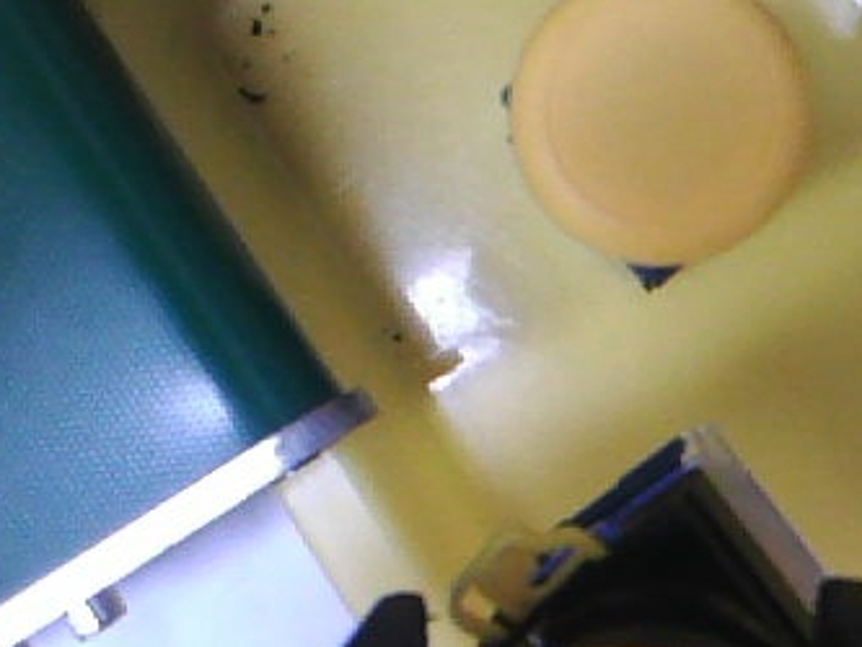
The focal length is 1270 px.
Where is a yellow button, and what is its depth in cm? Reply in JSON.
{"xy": [658, 91], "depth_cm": 16.4}
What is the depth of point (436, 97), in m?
0.237
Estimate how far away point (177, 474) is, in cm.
17.0
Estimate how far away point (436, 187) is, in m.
0.238
